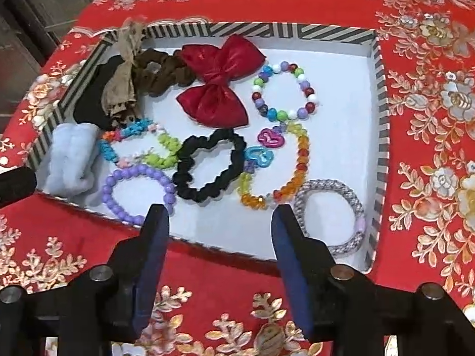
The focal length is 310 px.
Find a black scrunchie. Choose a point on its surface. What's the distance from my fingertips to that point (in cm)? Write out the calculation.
Where the fingertips would meet: at (218, 220), depth: about 12.9 cm
Black scrunchie: at (193, 144), depth: about 26.7 cm
Ahead = object depth - fingertip depth = 26.7 - 12.9 = 13.8 cm
Right of the fingertips: about -2.0 cm
Down from the fingertips: about -2.8 cm
Straight-line distance = sqrt(ahead^2 + right^2 + down^2) = sqrt(13.8^2 + (-2.0)^2 + (-2.8)^2) = 14.2 cm
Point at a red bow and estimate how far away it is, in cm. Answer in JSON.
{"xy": [213, 103], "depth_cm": 29.3}
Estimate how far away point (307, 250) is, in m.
0.091
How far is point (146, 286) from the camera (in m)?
0.084
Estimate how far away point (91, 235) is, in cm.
26.3
